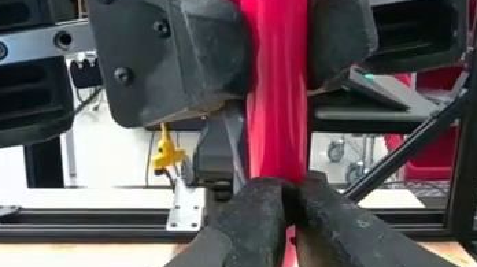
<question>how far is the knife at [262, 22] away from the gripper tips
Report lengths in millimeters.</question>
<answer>roughly 43 millimeters</answer>
